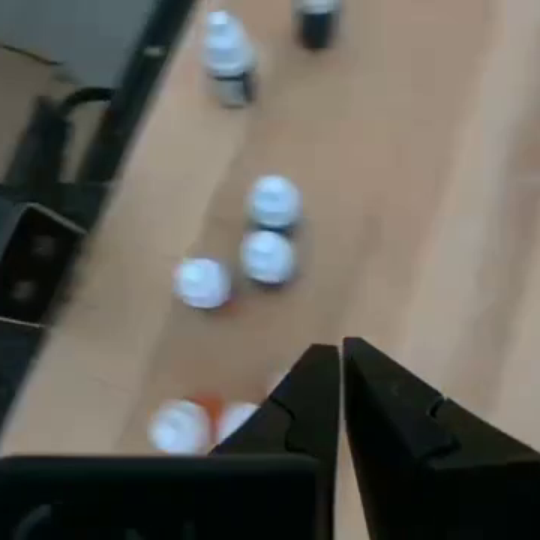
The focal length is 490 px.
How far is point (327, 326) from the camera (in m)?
0.203
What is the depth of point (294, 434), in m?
0.064
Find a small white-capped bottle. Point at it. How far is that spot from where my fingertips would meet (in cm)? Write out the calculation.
Where the fingertips would meet: pixel (340, 357), depth ≈ 10.9 cm
Small white-capped bottle: pixel (228, 51), depth ≈ 18.7 cm
Forward = object depth − fingertip depth = 18.7 − 10.9 = 7.8 cm
Right of the fingertips ≈ -3.5 cm
Down from the fingertips ≈ -10.4 cm
Distance = √(forward² + right² + down²) = √(7.8² + (-3.5)² + (-10.4)²) = 13.5 cm
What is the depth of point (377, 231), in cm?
21.0
